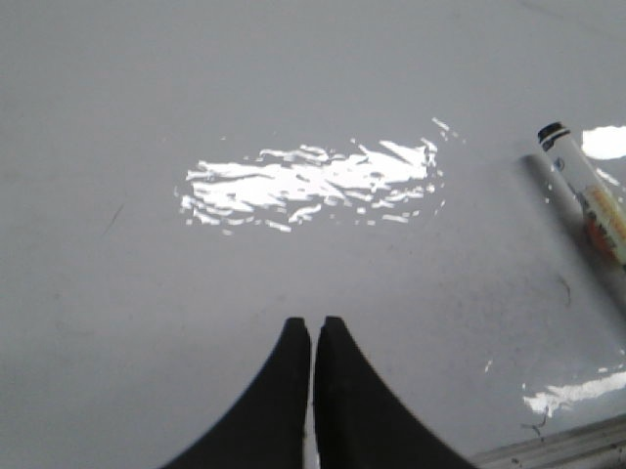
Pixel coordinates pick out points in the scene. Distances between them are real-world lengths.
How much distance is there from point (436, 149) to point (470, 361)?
10.8 centimetres

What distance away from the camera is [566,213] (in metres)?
0.260

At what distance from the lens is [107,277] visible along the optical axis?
0.653 feet

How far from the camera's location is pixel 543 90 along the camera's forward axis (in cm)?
29.4

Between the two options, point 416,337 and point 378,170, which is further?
point 378,170

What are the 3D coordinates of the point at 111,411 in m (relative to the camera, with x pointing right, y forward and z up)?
(-0.076, 0.181, -0.073)

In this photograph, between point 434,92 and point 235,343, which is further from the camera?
point 434,92

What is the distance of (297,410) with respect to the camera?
7.5cm

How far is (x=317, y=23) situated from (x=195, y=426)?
21.4 cm

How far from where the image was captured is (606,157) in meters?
0.285

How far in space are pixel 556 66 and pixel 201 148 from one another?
0.227 m

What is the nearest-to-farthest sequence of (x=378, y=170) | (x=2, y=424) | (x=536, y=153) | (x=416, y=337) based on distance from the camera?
(x=2, y=424) < (x=416, y=337) < (x=378, y=170) < (x=536, y=153)

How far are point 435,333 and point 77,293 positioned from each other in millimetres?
153

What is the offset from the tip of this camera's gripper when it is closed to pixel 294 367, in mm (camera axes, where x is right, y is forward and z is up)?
(-3, -29, 5)

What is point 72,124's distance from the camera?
221mm

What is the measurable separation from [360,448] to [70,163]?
0.637ft

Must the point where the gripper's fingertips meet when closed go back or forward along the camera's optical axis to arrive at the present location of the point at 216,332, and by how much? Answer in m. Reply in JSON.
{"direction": "forward", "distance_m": 0.083}

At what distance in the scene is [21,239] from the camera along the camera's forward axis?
0.649 feet

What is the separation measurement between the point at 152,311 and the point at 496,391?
0.152 meters

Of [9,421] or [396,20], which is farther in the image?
[396,20]

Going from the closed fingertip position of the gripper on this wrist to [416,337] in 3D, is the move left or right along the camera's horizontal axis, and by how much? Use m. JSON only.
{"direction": "right", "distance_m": 0.046}

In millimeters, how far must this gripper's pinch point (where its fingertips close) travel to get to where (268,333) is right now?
91

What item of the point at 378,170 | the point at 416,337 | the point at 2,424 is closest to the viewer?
the point at 2,424

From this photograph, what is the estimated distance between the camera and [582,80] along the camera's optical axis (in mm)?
306

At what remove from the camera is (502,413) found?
21.1 cm

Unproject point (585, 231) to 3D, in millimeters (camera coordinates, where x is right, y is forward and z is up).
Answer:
(144, 258, -9)

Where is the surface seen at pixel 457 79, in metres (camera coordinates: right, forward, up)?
(0.083, 0.281, 0.078)
